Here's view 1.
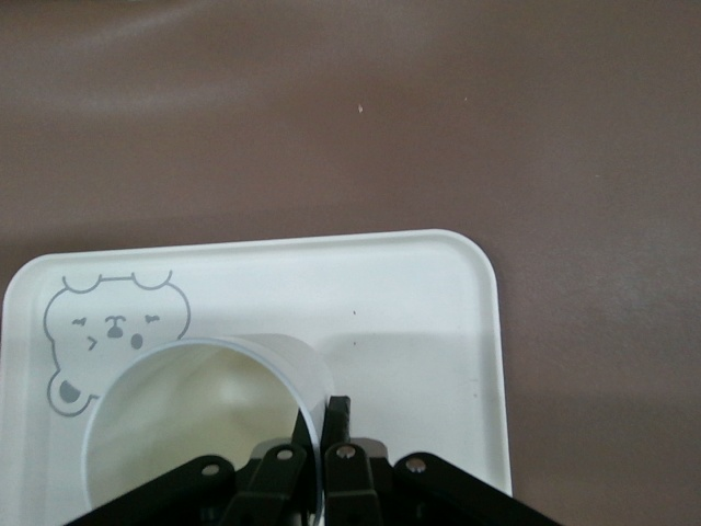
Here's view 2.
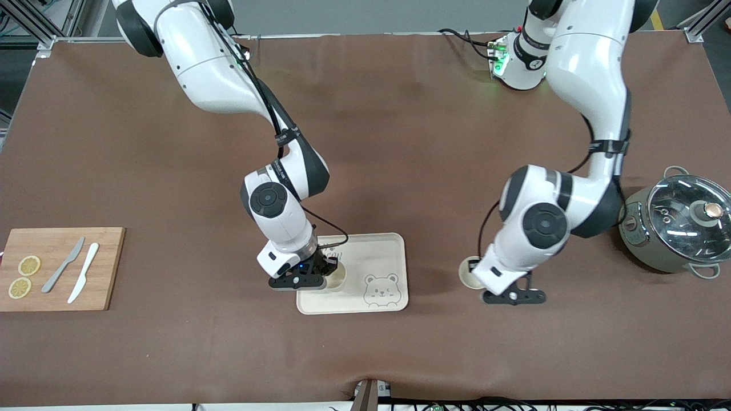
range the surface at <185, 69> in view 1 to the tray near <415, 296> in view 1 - 8.6 inches
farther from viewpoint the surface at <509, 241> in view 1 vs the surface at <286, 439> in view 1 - the surface at <509, 241> in view 1
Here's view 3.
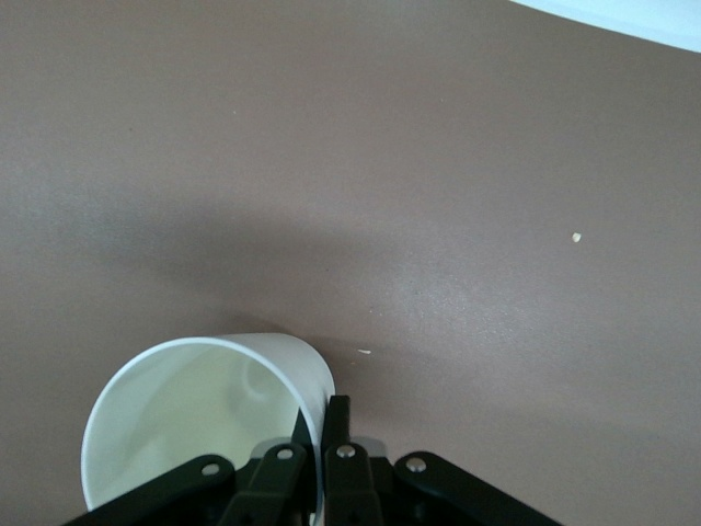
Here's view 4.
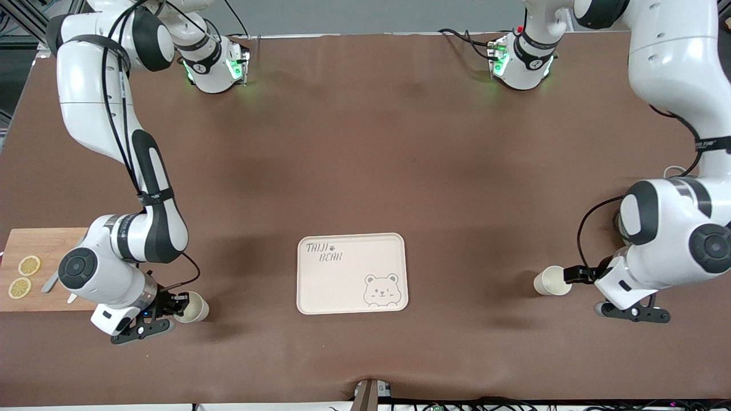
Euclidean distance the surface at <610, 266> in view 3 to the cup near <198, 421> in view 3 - 8.5 inches
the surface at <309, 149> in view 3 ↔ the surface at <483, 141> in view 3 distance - 3.6 inches
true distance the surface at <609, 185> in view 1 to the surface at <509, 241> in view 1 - 2.5 inches
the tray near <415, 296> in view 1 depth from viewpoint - 9.7 inches
